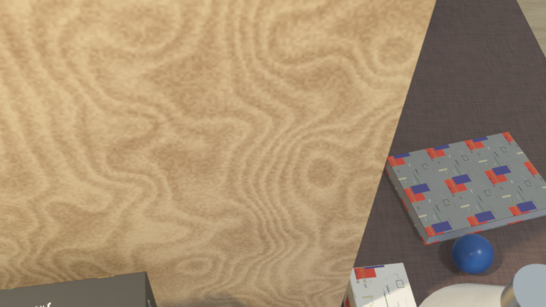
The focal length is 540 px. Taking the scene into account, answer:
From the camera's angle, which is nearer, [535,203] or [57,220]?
[57,220]

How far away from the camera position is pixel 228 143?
29.6 centimetres

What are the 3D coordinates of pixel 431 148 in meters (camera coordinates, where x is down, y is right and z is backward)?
(-0.006, 0.198, -0.680)

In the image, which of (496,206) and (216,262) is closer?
(216,262)

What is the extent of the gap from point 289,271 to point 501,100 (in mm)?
494

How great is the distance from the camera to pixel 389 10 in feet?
0.785

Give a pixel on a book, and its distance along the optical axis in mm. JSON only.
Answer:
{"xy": [467, 187], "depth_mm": 643}

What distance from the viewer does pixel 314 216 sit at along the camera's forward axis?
363mm

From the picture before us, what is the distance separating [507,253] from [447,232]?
0.238ft

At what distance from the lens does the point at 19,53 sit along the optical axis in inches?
9.23

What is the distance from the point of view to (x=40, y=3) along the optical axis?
0.217 metres

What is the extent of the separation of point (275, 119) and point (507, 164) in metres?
0.480

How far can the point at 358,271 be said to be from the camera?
535 millimetres

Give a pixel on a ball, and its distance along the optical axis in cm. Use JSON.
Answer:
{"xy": [473, 254], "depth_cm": 56.3}

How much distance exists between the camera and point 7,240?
1.126ft

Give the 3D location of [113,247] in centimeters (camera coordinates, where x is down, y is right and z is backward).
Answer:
(6.3, -10.6, -36.3)

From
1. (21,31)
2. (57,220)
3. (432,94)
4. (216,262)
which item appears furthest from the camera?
(432,94)

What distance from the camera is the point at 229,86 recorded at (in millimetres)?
263

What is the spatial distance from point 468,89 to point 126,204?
1.958 feet
